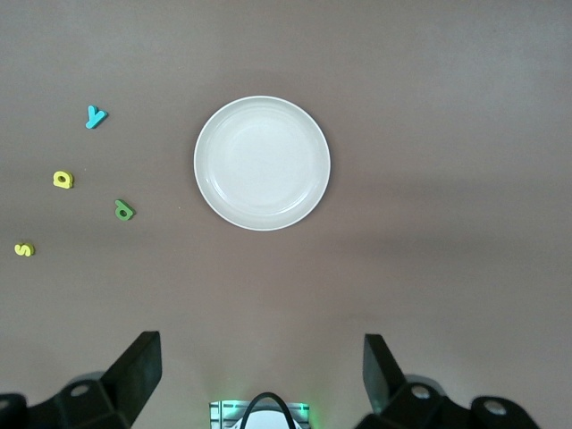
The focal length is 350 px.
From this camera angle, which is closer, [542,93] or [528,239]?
[542,93]

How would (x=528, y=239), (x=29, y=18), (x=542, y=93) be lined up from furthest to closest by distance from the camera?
1. (x=528, y=239)
2. (x=542, y=93)
3. (x=29, y=18)

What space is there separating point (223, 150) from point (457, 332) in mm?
525

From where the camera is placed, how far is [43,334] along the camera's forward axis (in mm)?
620

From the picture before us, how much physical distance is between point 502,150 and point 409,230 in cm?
18.4

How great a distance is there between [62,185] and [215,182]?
0.238 meters

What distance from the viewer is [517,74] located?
0.493 m

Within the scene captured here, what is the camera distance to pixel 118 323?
615 millimetres

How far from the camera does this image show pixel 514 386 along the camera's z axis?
67.2 centimetres

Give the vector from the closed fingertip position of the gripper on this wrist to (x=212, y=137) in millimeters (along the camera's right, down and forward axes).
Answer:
(-100, -174, 338)

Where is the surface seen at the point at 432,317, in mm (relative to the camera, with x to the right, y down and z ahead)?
(259, 183, 620)

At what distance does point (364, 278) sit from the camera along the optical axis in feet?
1.945

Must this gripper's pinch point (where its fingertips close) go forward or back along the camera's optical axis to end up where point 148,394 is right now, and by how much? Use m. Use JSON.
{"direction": "back", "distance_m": 0.029}

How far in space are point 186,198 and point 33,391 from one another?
505 mm

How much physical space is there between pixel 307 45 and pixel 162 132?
24.4 cm

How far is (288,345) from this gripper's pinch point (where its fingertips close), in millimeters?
504

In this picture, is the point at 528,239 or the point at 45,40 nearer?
the point at 45,40

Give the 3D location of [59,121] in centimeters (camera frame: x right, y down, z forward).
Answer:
(-33.7, -13.8, 50.4)

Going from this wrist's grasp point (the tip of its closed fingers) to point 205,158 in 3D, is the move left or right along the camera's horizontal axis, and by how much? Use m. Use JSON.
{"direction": "left", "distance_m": 0.112}

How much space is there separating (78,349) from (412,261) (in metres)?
0.622

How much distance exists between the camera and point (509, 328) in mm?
629

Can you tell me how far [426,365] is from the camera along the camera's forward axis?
2.144 feet

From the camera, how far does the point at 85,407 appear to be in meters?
0.099

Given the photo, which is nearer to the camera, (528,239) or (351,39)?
(351,39)

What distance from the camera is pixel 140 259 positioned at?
577 millimetres

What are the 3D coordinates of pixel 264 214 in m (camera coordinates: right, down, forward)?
(-0.038, -0.003, 0.545)

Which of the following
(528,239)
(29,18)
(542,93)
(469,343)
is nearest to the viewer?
(29,18)
